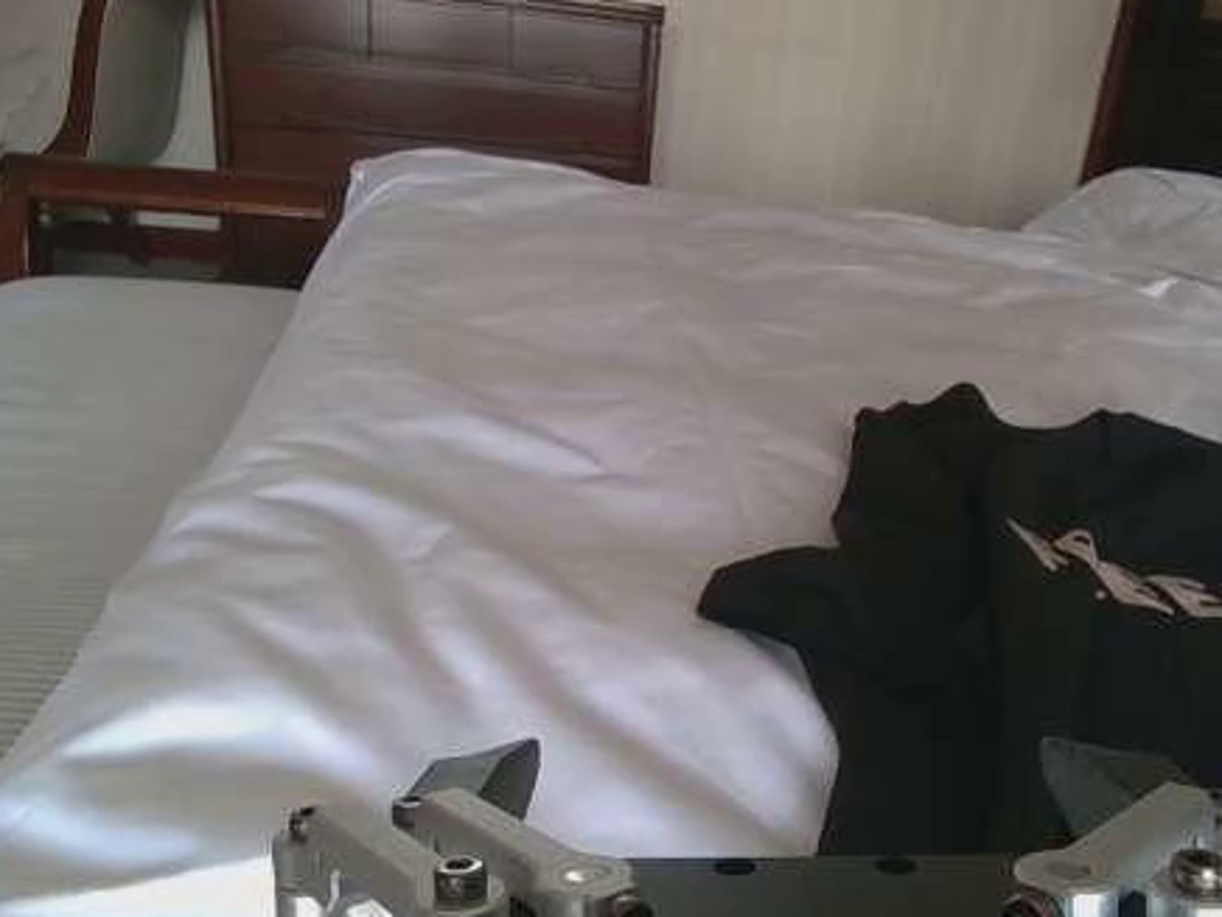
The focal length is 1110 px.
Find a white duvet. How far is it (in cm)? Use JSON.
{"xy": [556, 394], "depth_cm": 74.2}
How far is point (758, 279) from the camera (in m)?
1.13
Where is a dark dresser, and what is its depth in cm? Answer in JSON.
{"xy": [346, 60], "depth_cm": 286.2}
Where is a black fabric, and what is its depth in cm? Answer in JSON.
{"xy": [1116, 579], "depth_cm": 59.0}
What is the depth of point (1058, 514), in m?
0.65
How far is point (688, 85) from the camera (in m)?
3.50
